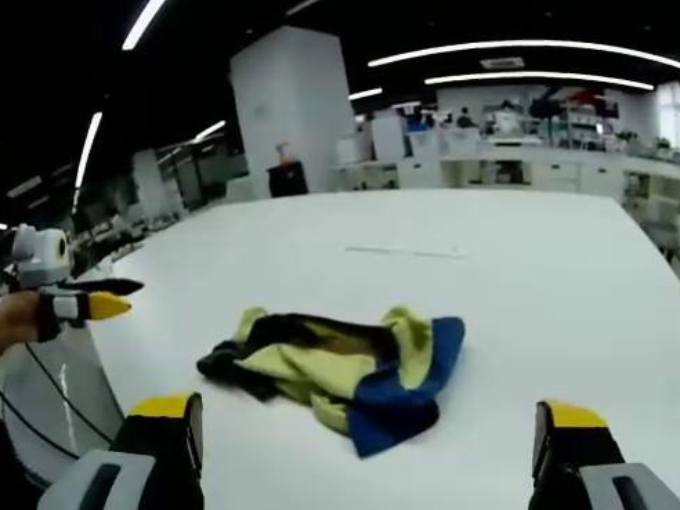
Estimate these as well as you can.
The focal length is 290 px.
> What's the distance from my viewpoint to the surface at (536, 194)? (Unit: centimetres)
84.5 centimetres
> In this picture, how far from the camera is the surface at (318, 155)? (Unit: centimetres)
304.1 centimetres
> For the surface at (415, 210) and the surface at (282, 163), which is farther from the camera?
the surface at (282, 163)
> What's the depth of the surface at (257, 154) in this frame? (Unit: centimetres)
320.8 centimetres
> distance camera the surface at (230, 234)
(Unit: centimetres)
108.2 centimetres
